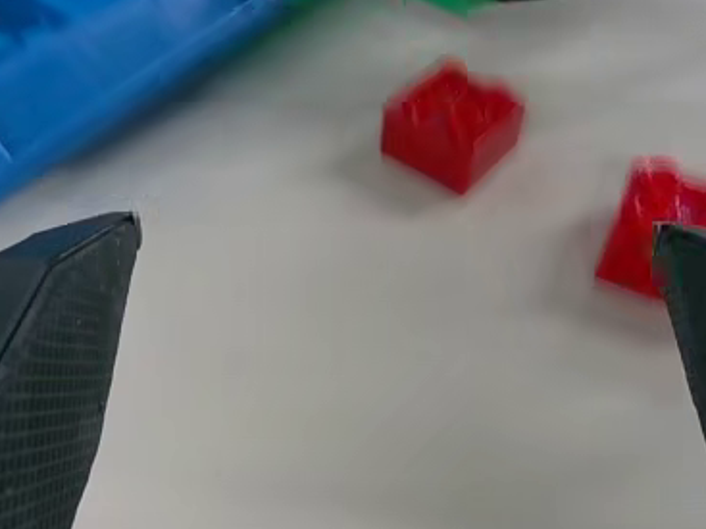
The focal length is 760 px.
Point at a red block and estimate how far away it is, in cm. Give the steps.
Location: (453, 125)
Edges: (399, 95), (504, 155)
Apparent size = sqrt((504 - 399)^2 + (155 - 95)^2) = 121 px
True size ≈ 3.7 cm
Depth = focal length * true size / apparent size = 760 * 3.7 / 121 = 23.2 cm
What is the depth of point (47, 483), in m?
0.070
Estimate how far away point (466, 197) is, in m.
0.224
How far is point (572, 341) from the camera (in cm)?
18.5
